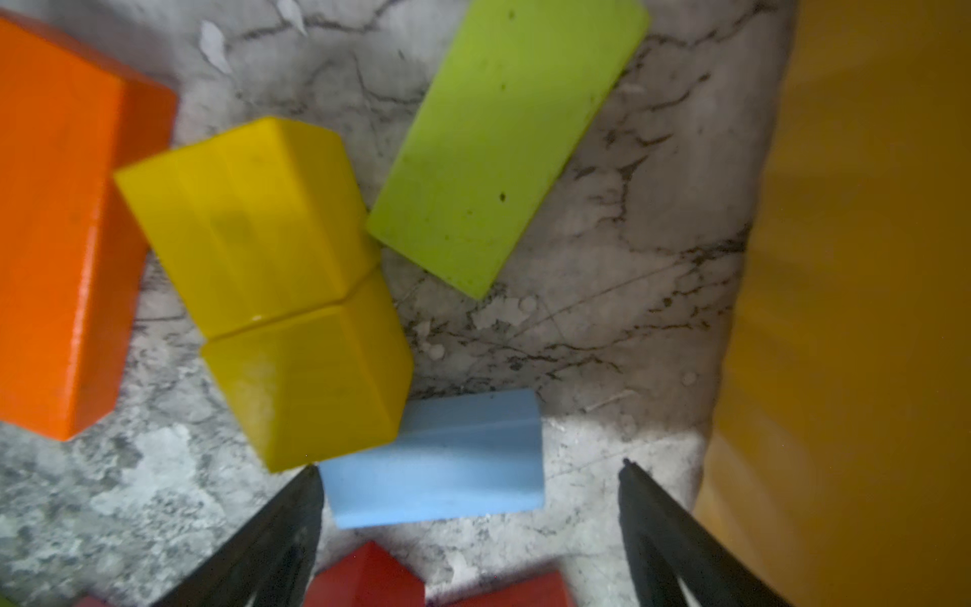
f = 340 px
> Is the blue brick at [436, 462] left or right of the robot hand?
left
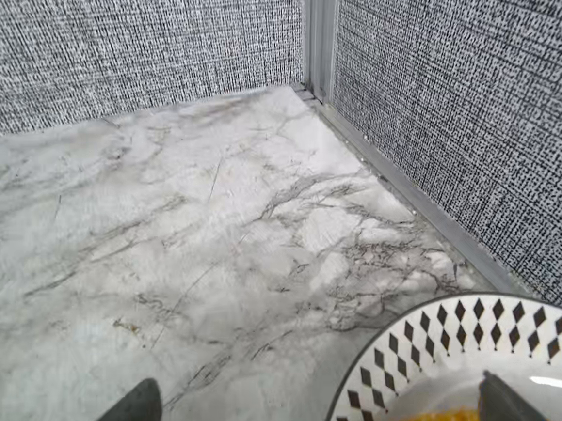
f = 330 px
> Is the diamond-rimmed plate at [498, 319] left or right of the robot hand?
right
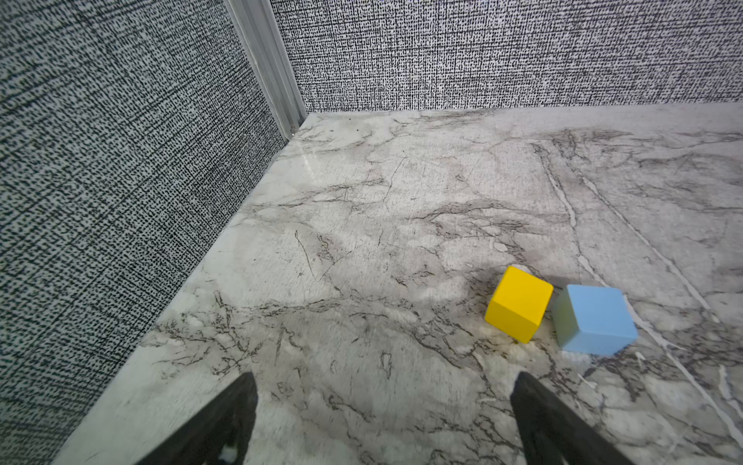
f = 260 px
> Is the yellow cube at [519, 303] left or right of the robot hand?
right
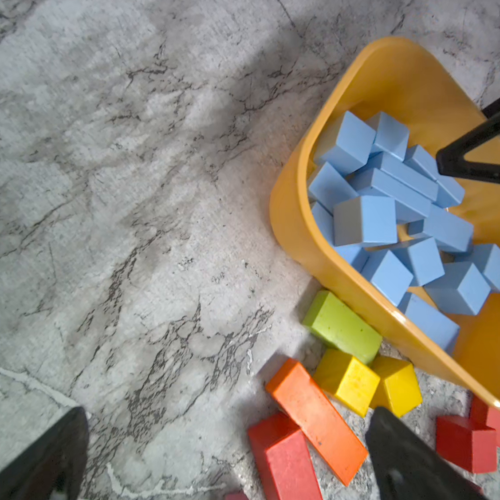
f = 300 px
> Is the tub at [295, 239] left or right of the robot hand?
right
